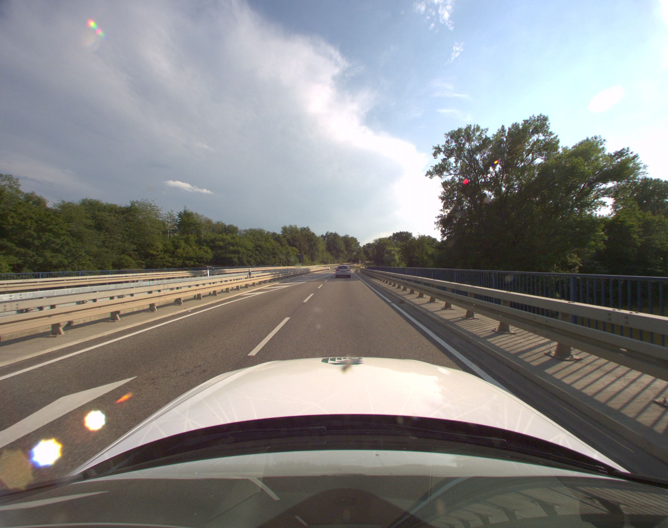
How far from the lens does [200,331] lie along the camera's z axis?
19.4 feet

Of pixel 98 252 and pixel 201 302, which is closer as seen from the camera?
pixel 201 302

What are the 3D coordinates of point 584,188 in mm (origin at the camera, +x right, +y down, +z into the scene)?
(48890, -14482, 49790)

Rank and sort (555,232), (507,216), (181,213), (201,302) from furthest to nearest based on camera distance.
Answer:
(181,213) > (507,216) > (555,232) > (201,302)

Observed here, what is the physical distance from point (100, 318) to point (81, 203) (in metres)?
76.3

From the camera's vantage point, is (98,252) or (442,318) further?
(98,252)

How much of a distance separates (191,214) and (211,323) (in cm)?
8221

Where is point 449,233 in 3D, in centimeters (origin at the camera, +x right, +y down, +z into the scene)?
(2024, -524, 4586)

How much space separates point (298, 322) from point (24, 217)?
6287cm

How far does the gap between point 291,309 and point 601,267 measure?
6627 centimetres

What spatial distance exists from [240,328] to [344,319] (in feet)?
8.87

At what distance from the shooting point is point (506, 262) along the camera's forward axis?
4604cm

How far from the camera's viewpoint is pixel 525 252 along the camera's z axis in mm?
42649

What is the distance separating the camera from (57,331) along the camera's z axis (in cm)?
538

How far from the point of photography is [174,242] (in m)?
68.2

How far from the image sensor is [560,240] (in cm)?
4323

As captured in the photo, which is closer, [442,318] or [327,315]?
[442,318]

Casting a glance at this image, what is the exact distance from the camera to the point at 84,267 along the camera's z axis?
1795 inches

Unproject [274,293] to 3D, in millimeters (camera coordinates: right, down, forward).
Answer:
(-3528, 1668, 13787)

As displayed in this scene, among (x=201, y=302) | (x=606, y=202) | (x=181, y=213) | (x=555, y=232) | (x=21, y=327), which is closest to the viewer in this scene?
(x=21, y=327)

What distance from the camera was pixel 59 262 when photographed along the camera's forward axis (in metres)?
41.5

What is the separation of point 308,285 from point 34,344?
14.4m

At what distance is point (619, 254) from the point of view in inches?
2139
